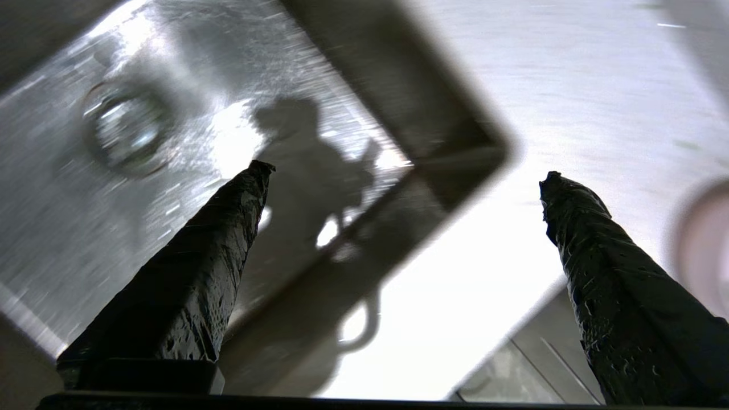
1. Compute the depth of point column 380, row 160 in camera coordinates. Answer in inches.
The camera is 19.0 inches from point column 380, row 160.
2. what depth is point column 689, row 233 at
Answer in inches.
13.4 inches.
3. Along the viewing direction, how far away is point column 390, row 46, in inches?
It's roughly 12.5 inches from the lens.
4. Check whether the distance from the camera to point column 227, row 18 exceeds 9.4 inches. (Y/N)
Y.
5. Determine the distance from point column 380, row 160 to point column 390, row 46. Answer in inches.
Around 7.1 inches, point to point.
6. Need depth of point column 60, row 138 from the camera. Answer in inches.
Estimated at 17.2 inches.
